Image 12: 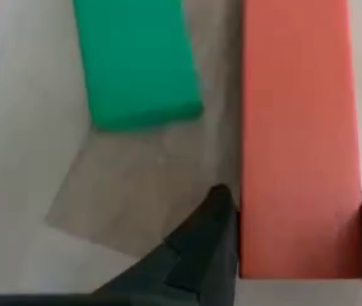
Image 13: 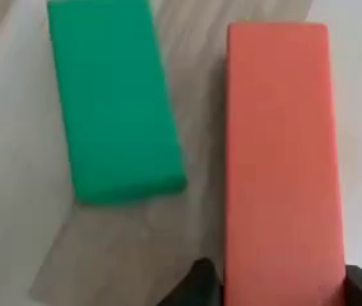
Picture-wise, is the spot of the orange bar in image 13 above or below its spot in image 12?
Below
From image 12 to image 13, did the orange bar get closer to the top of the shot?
No
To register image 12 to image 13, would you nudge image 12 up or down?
Down
